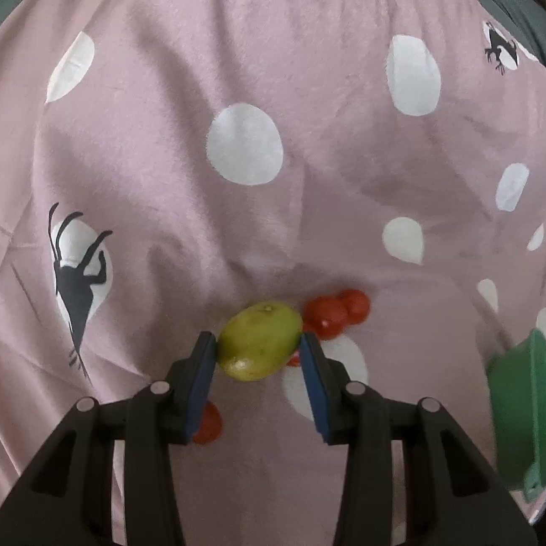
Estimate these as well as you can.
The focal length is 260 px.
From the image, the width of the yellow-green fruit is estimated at 0.046 m.
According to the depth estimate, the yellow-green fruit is 0.112 m from the camera.
